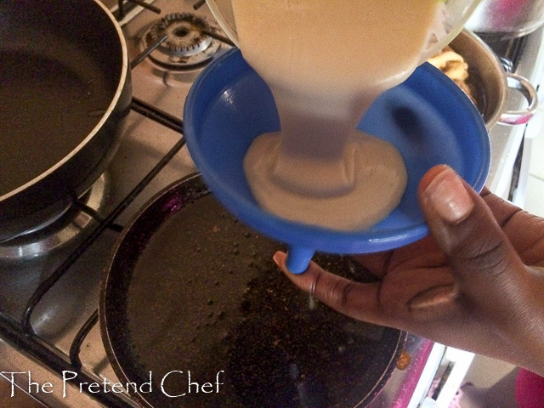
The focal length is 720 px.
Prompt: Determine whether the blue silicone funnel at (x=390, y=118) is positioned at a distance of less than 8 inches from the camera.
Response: No

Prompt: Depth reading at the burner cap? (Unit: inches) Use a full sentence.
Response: The distance from the camera to the burner cap is 20.6 inches.

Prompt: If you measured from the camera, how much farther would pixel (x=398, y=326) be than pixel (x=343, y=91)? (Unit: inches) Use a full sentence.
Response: Along the optical axis, pixel (x=398, y=326) is offset behind pixel (x=343, y=91) by 3.3 inches.

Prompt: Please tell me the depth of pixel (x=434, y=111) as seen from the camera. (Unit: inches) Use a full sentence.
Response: The depth of pixel (x=434, y=111) is 13.7 inches.

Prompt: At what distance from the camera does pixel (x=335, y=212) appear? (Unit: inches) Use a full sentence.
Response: Measured from the camera, pixel (x=335, y=212) is 13.2 inches away.

